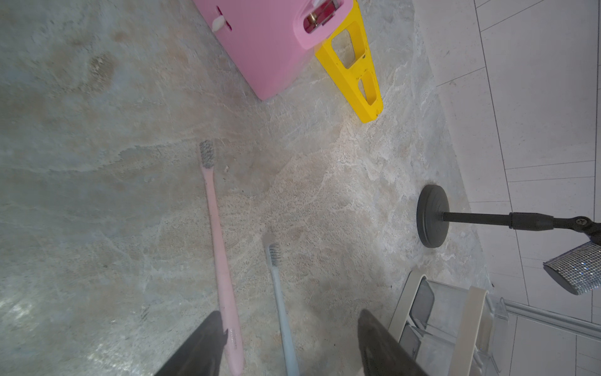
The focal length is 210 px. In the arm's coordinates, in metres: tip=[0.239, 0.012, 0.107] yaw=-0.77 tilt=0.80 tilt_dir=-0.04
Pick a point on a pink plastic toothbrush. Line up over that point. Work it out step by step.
Pink plastic toothbrush: pixel (219, 247)
Going straight down, the gripper lands at: (221, 267)
Gap right in the image: about -0.002 m
Gap up in the image: about 0.015 m
Image right, in the arm's axes = (cos(yaw), sin(yaw)) = (cos(-0.77), sin(-0.77)) = (0.718, -0.696)
Image up, in the arm's axes = (-sin(yaw), cos(yaw)) = (0.696, 0.718)
Move = gap right * image right + gap up * image up = -0.002 * (0.718, -0.696) + 0.015 * (0.696, 0.718) = (0.009, 0.012) m
New position = tip + move = (0.239, 0.012) + (0.009, 0.012) = (0.248, 0.024) m
Length of the move = sqrt(0.009^2 + 0.012^2) = 0.015 m
Lined up before moving (within 0.02 m)? 0.015 < 0.02, so yes
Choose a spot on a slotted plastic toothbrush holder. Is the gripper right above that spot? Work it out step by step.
Slotted plastic toothbrush holder: pixel (468, 325)
Going straight down, the gripper lands at: (221, 267)
Gap right in the image: about 0.286 m
Gap up in the image: about -0.099 m
Image right, in the arm's axes = (cos(yaw), sin(yaw)) = (cos(-0.77), sin(-0.77)) = (0.718, -0.696)
Image up, in the arm's axes = (-sin(yaw), cos(yaw)) = (0.696, 0.718)
Move = gap right * image right + gap up * image up = 0.286 * (0.718, -0.696) + (-0.099) * (0.696, 0.718) = (0.136, -0.270) m
New position = tip + move = (0.239, 0.012) + (0.136, -0.270) = (0.375, -0.258) m
Length of the move = sqrt(0.136^2 + (-0.270)^2) = 0.302 m
Lined up (within 0.02 m)? 0.302 >= 0.02, so no
